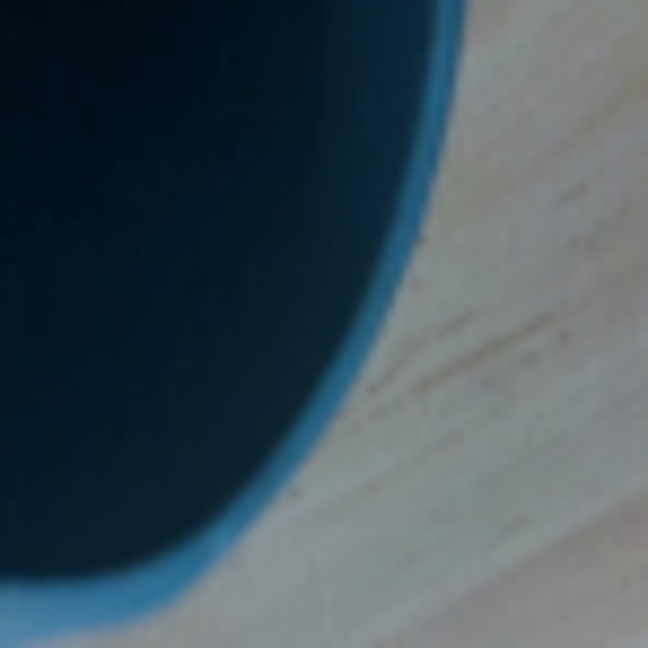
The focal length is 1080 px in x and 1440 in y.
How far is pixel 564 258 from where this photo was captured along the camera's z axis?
199mm

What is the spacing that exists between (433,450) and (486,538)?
23 mm

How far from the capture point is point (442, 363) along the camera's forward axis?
206mm

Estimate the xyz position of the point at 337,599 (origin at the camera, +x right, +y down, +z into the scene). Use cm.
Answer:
(0.3, 4.4, 23.1)

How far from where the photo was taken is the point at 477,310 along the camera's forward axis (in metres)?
0.202

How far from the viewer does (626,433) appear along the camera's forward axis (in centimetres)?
22.0

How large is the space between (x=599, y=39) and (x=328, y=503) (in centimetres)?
8.5

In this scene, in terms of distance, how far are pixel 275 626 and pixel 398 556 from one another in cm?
2.9

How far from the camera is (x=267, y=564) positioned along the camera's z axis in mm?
224

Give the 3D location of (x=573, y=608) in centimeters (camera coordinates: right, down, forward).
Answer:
(5.6, 4.8, 24.1)

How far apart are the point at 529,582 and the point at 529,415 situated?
3.6 cm

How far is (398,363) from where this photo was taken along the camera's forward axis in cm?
20.5

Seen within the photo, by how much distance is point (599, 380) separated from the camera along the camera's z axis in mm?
213

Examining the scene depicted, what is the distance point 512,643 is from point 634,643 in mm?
29

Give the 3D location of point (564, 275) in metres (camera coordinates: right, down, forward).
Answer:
(0.044, -0.007, 0.201)

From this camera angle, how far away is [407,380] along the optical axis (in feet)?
0.680

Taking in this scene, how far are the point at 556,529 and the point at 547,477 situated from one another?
0.012m

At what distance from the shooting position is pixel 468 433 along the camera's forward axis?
0.705 ft
